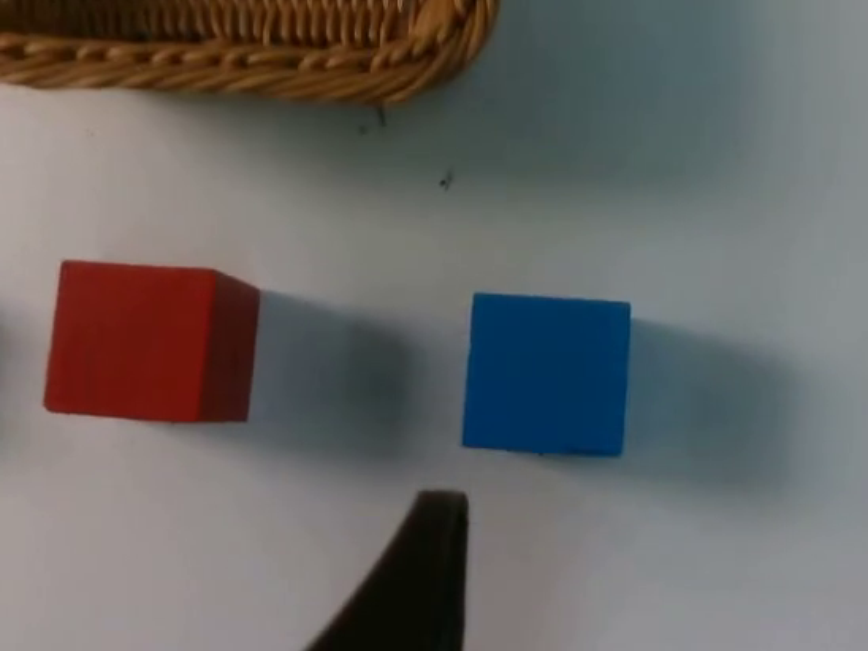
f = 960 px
- depth of the blue cube: 30.3 centimeters
- the blue cube grasp width: 5.0 centimeters
